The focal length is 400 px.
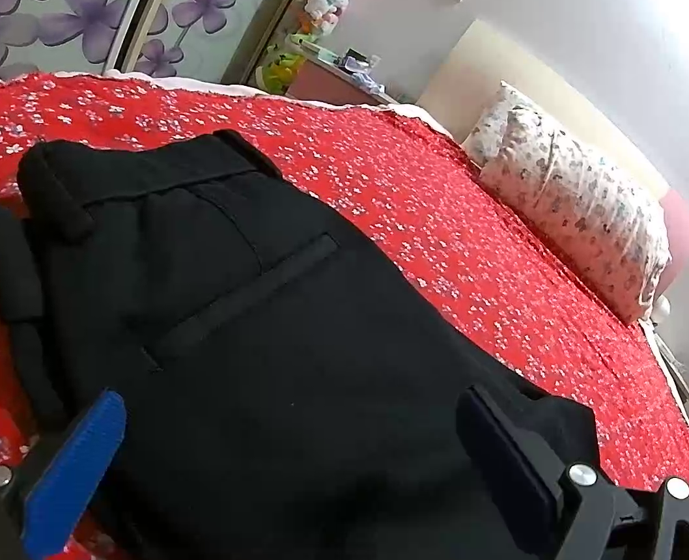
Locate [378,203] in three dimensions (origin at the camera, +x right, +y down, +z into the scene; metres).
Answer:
(0.039, -0.084, 0.435)

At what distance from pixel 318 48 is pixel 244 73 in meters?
0.452

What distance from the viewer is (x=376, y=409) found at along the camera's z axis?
0.524ft

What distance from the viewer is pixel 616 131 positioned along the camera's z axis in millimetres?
1365

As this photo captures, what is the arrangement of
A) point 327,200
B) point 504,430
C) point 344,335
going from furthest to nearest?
point 327,200, point 344,335, point 504,430

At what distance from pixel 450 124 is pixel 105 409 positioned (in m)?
1.727

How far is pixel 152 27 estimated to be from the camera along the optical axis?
1.177 m

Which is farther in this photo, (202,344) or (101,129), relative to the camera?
(101,129)

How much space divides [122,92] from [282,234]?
0.659 feet

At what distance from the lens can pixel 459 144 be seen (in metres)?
1.435

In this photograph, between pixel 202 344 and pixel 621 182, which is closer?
pixel 202 344

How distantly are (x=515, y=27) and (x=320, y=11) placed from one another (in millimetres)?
903

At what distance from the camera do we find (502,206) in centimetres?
100.9

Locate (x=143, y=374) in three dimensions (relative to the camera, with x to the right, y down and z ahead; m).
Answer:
(-0.060, 0.029, 0.107)

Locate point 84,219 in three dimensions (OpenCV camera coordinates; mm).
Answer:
(-86, -21, 112)

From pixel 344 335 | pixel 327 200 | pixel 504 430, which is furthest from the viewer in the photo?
pixel 327 200

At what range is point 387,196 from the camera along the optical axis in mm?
470

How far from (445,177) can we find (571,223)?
1.429 feet

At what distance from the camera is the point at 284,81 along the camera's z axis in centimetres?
163.9

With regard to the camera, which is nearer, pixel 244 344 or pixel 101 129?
pixel 244 344

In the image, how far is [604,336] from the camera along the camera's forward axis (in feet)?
2.299

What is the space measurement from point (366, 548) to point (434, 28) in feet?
6.418

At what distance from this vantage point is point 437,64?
1618 millimetres
